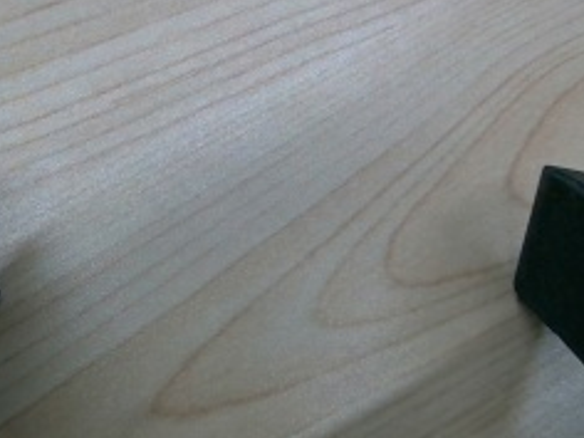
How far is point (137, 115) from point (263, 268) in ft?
0.128

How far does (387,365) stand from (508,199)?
4.0 centimetres

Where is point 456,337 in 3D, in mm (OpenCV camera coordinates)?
(27, 20, 95)

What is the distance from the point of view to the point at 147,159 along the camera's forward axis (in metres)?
0.098

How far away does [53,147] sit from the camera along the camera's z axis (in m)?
0.096

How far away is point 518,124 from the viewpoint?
113mm

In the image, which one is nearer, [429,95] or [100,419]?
[100,419]

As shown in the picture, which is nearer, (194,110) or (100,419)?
(100,419)

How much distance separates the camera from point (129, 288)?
90mm

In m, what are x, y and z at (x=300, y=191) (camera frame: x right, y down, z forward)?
(0.001, -0.005, 0.101)

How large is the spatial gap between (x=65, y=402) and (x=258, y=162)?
0.175 ft

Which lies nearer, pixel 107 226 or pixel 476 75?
pixel 107 226

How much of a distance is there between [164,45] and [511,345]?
0.086 meters

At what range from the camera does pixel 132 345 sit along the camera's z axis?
8.6 centimetres

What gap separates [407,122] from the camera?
11.0 centimetres

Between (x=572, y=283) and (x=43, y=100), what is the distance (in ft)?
0.313

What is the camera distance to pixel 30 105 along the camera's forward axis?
99 mm

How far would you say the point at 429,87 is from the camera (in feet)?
0.372

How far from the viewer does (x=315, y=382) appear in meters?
0.089

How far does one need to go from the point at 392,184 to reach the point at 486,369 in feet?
0.116

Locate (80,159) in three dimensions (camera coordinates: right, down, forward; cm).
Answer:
(-4.0, -1.1, 9.6)
